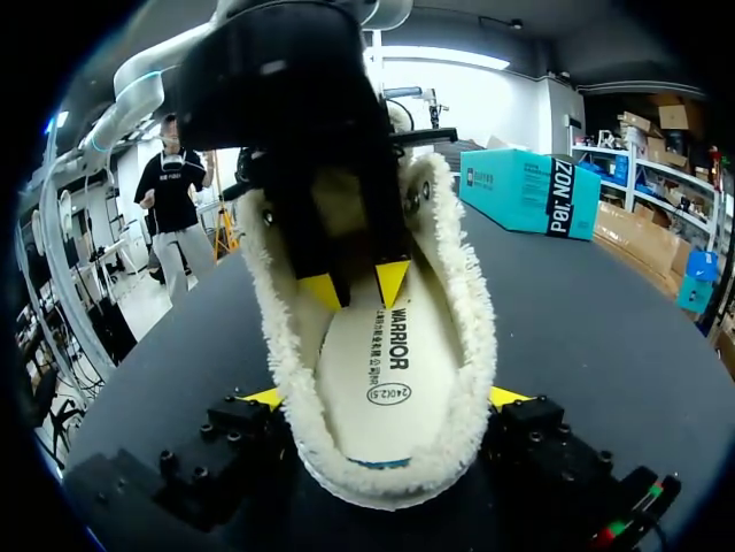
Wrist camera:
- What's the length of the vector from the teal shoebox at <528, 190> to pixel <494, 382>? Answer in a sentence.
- The segment joining the teal shoebox at <528, 190> and pixel <494, 382> has a length of 0.357 m.
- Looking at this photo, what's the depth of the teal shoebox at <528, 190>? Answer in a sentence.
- The camera sees the teal shoebox at <528, 190> at a depth of 0.328 m.
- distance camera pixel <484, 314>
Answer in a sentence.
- From the viewpoint of this photo, pixel <484, 314> is 0.083 m away.
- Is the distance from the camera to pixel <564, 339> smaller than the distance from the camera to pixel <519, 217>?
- yes
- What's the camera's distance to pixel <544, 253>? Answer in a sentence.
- From where the picture was taken, pixel <544, 253> is about 0.289 m away.
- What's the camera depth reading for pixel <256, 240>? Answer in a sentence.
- Pixel <256, 240> sits 0.104 m from the camera.
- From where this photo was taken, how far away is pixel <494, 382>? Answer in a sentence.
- From the viewpoint of this photo, pixel <494, 382> is 0.120 m away.
